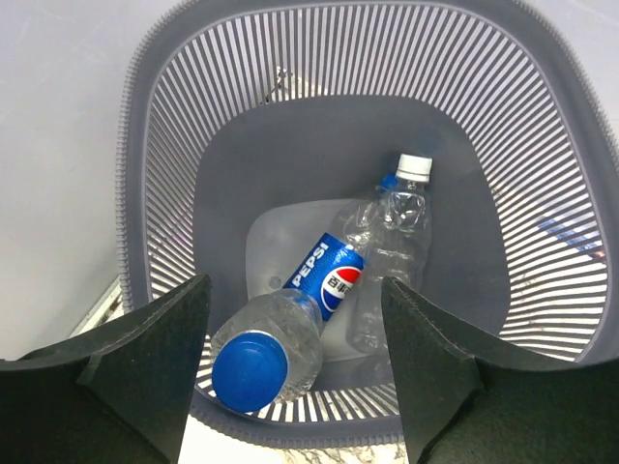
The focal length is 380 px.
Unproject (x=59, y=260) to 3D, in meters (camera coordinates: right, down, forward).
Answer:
(-0.256, 0.024, 0.379)

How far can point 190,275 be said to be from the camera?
0.811 feet

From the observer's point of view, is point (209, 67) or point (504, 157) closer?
point (209, 67)

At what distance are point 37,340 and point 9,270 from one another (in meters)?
0.13

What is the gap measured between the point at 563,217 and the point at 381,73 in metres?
0.16

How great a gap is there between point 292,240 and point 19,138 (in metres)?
0.29

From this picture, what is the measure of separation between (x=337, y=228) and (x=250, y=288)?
13.4cm

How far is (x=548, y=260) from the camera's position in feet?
0.75

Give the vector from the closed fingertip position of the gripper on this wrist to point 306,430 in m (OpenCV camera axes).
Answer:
(0.004, 0.060, 0.005)

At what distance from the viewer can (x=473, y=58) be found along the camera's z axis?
25.8cm

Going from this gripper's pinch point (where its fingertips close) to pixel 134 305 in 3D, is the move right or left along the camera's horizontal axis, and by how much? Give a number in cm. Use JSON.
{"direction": "left", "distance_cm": 6.9}

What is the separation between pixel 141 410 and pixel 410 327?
2.76 inches

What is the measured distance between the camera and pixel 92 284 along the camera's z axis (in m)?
0.45

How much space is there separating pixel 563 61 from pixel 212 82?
212 mm

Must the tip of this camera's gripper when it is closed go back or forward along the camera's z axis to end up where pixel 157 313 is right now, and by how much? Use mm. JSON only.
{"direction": "back", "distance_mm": 47}

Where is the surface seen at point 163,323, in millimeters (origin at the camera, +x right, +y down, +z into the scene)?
(-39, 23, 100)

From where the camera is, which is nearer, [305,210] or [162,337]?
[162,337]

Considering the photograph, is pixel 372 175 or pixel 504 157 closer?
pixel 504 157

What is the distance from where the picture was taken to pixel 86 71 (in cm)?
28.9

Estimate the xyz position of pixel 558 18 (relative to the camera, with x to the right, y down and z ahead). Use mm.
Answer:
(208, -185, 317)

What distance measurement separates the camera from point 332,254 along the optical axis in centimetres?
39.6

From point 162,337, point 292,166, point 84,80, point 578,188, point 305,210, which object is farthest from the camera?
point 305,210

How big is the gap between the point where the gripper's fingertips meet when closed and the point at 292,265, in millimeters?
320

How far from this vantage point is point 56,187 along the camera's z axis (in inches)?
12.79

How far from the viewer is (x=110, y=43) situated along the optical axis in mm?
294

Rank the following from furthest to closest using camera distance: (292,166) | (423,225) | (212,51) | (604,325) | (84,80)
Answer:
(292,166) > (423,225) > (84,80) > (212,51) > (604,325)

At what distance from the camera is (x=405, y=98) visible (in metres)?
0.31
